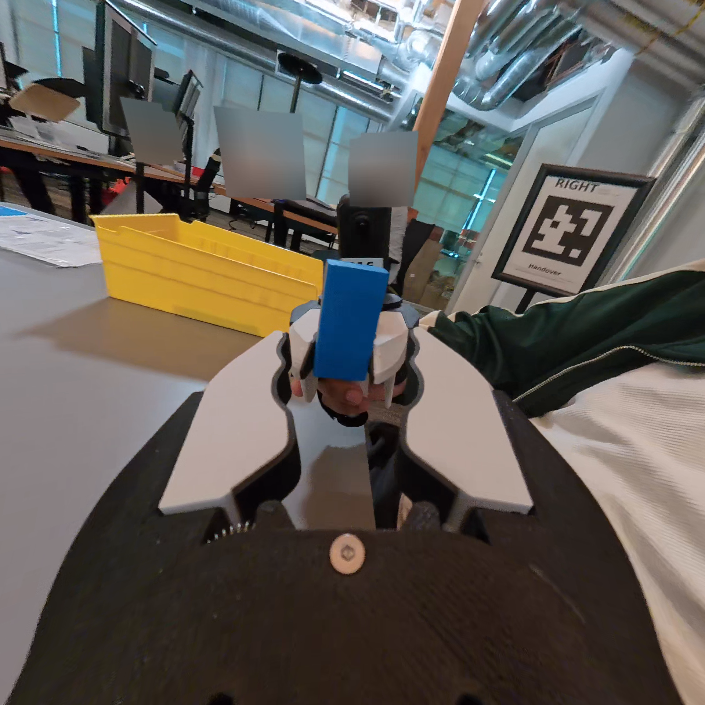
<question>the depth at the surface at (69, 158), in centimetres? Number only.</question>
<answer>184.8</answer>
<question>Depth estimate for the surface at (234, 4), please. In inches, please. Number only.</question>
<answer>148.0</answer>
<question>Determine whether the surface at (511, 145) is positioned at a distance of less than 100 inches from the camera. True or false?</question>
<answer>false</answer>
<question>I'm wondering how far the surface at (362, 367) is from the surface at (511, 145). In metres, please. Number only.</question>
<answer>5.299</answer>
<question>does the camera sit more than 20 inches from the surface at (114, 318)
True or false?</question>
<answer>false</answer>
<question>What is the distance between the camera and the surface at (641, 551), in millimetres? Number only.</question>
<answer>186</answer>
